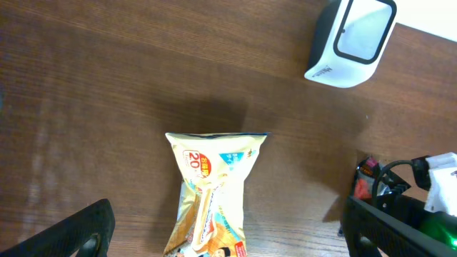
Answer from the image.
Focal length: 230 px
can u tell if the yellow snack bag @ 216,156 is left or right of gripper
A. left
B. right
A.
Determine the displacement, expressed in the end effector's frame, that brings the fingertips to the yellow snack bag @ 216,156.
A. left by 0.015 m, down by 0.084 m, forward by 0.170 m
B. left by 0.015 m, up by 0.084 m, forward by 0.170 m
A.
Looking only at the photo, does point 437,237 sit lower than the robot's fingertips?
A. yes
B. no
A.
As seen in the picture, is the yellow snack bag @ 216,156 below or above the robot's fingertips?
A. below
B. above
B.
